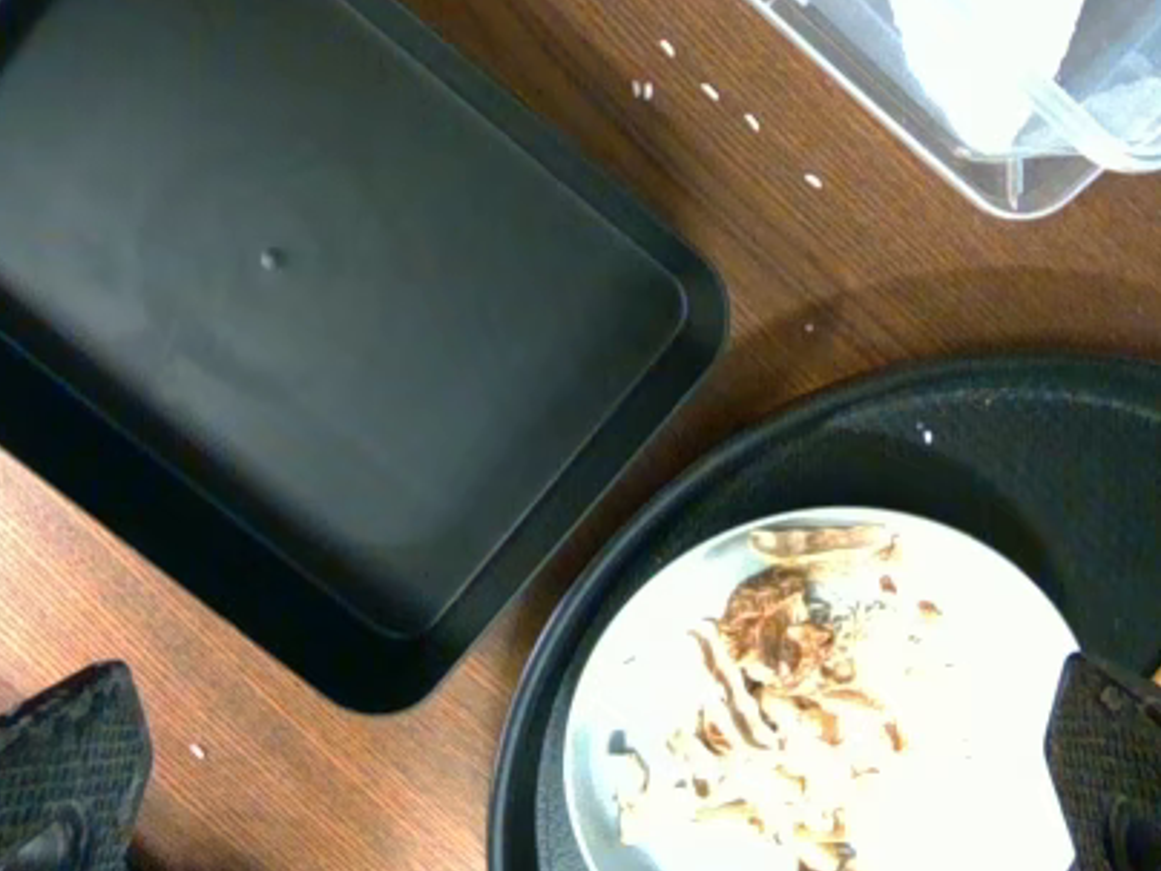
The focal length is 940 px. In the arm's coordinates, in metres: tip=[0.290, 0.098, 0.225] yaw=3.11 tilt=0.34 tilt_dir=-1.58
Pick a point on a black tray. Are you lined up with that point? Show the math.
Black tray: at (133, 173)
Where the gripper would land: (609, 400)
Offset right in the image ≈ -0.165 m
Offset up in the image ≈ 0.078 m
Image right, in the arm's axes = (cos(yaw), sin(yaw)) = (cos(3.11), sin(3.11)) = (-1.000, 0.032)
Image up, in the arm's axes = (-sin(yaw), cos(yaw)) = (-0.032, -1.000)
Move = offset right · image right + offset up · image up = -0.165 · (-1.000, 0.032) + 0.078 · (-0.032, -1.000) = (0.163, -0.083) m
Target = tip + move = (0.290, 0.098) + (0.163, -0.083) = (0.453, 0.015) m
Distance to move = √(0.163² + (-0.083)²) = 0.183 m
Lined up (within 0.02 m)? 0.183 ≥ 0.02, so no
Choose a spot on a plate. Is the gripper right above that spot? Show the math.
Plate: at (969, 791)
Where the gripper would land: (609, 400)
Offset right in the image ≈ 0.134 m
Offset up in the image ≈ -0.143 m
Image right, in the arm's axes = (cos(yaw), sin(yaw)) = (cos(3.11), sin(3.11)) = (-1.000, 0.032)
Image up, in the arm's axes = (-sin(yaw), cos(yaw)) = (-0.032, -1.000)
Move = offset right · image right + offset up · image up = 0.134 · (-1.000, 0.032) + (-0.143) · (-0.032, -1.000) = (-0.129, 0.147) m
Target = tip + move = (0.290, 0.098) + (-0.129, 0.147) = (0.161, 0.245) m
Distance to move = √((-0.129)² + 0.147²) = 0.196 m
Lined up (within 0.02 m)? 0.196 ≥ 0.02, so no
